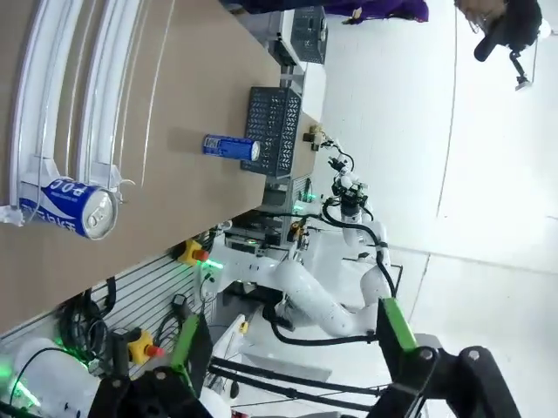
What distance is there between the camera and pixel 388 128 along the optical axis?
4.21 metres

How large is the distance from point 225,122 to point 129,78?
40.4cm

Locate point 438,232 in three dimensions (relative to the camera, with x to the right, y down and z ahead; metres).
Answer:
(2.273, 0.262, 4.148)

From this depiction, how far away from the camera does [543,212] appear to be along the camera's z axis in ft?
11.72

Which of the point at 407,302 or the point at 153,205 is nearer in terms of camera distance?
the point at 153,205

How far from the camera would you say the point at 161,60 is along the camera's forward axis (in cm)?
50.8

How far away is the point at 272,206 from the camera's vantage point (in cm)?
284.1

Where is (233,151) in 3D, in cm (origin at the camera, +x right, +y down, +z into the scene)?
(-11.0, -15.0, 74.3)

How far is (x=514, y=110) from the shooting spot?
358.9cm

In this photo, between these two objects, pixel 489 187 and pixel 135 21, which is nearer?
pixel 135 21

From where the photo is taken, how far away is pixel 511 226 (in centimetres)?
378.7

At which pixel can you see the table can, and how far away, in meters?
[230, 146], 0.741 meters

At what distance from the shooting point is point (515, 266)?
12.435ft

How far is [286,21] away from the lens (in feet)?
3.87

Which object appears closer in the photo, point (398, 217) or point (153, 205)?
point (153, 205)

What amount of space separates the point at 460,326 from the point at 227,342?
169.31 inches

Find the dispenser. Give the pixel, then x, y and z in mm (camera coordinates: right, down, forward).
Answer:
(49, 87), at (-280, -154, 291)

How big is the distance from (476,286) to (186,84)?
15.875ft

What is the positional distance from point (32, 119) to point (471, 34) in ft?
17.45
